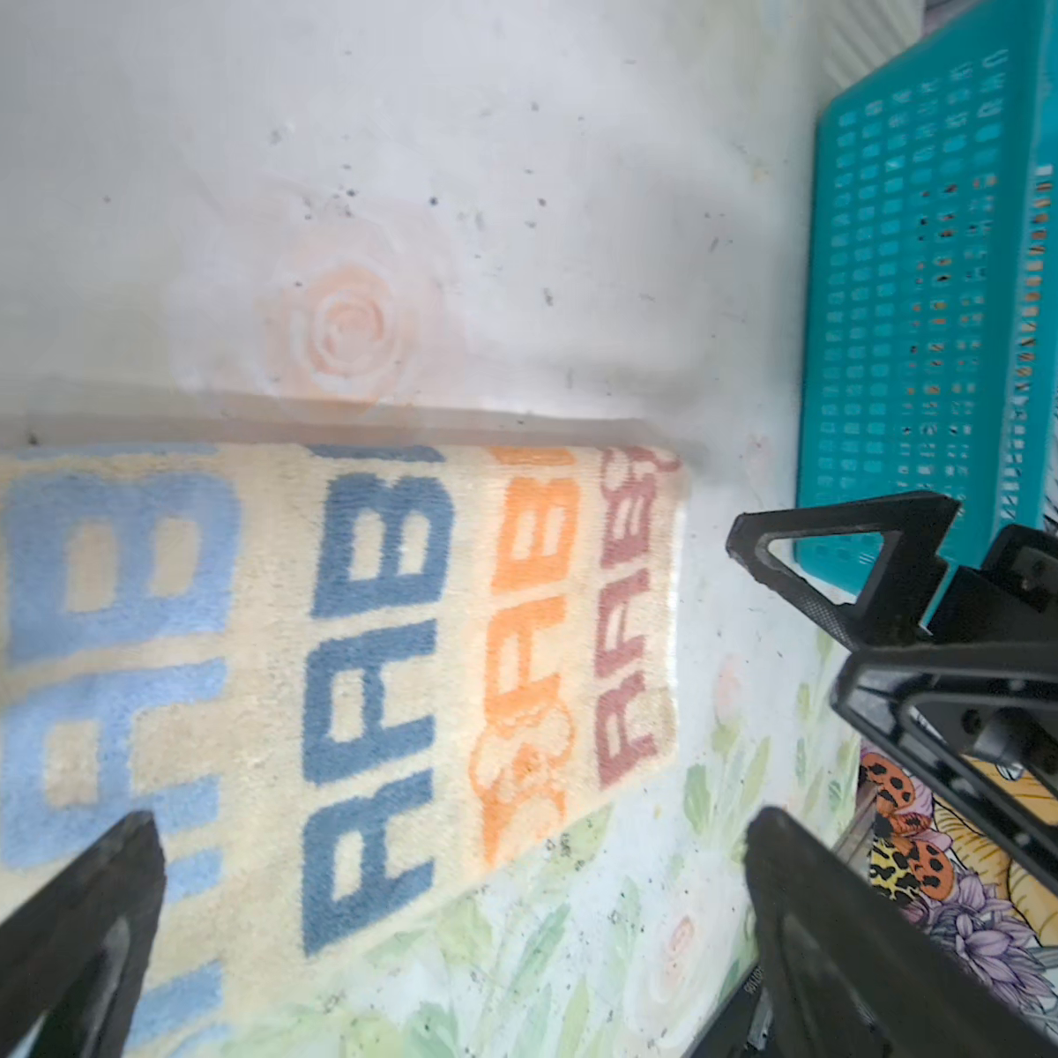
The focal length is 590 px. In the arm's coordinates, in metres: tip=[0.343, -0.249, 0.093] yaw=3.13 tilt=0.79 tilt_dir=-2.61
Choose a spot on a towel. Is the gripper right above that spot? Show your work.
Towel: at (334, 651)
Where the gripper would land: (271, 716)
Gap right in the image ≈ 0.017 m
Gap up in the image ≈ 0.011 m
Image right, in the arm's axes = (cos(yaw), sin(yaw)) = (cos(3.13), sin(3.13)) = (-1.000, 0.012)
Image up, in the arm's axes = (-sin(yaw), cos(yaw)) = (-0.012, -1.000)
Move = gap right × image right + gap up × image up = 0.017 × (-1.000, 0.012) + 0.011 × (-0.012, -1.000) = (-0.017, -0.011) m
Goal = tip + move = (0.343, -0.249) + (-0.017, -0.011) = (0.326, -0.260) m
Distance to move = √((-0.017)² + (-0.011)²) = 0.02025 m
Lined up (within 0.02 m)? 0.02025 ≥ 0.02, so no
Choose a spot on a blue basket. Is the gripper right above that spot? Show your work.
Blue basket: at (951, 145)
Where the gripper would land: (271, 716)
Gap right in the image ≈ 0.348 m
Gap up in the image ≈ 0.207 m
Image right, in the arm's axes = (cos(yaw), sin(yaw)) = (cos(3.13), sin(3.13)) = (-1.000, 0.012)
Image up, in the arm's axes = (-sin(yaw), cos(yaw)) = (-0.012, -1.000)
Move = gap right × image right + gap up × image up = 0.348 × (-1.000, 0.012) + 0.207 × (-0.012, -1.000) = (-0.350, -0.203) m
Goal = tip + move = (0.343, -0.249) + (-0.350, -0.203) = (-0.007, -0.452) m
Distance to move = √((-0.350)² + (-0.203)²) = 0.405 m
Lined up (within 0.02 m)? 0.405 ≥ 0.02, so no
